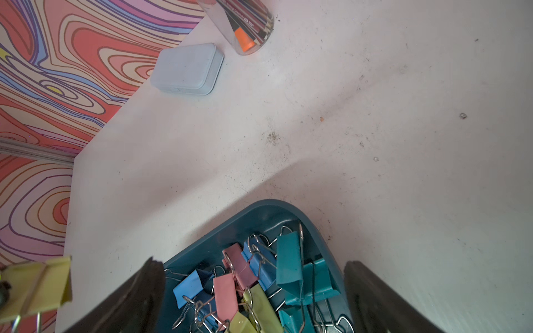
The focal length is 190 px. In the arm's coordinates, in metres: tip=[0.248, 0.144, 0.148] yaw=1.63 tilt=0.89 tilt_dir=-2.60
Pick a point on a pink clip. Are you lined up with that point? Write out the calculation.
Pink clip: at (223, 282)
Spot straight below the gripper: (320, 249)
Error right in the picture ≈ -0.120 m
Error up in the picture ≈ -0.042 m
Picture right, in the arm's axes = (cos(yaw), sin(yaw)) = (cos(1.63), sin(1.63)) = (-0.059, 0.998)
Picture up, in the arm's axes = (-sin(yaw), cos(yaw)) = (-0.998, -0.059)
Move = error right * picture right + error up * picture up = -0.120 * (-0.059, 0.998) + (-0.042) * (-0.998, -0.059) = (0.049, -0.117) m
Target = tip + move = (0.248, 0.144) + (0.049, -0.117) = (0.297, 0.027) m
Distance to move = sqrt(0.049^2 + (-0.117)^2) = 0.127 m
Lined up (within 0.02 m)? 0.127 >= 0.02, so no
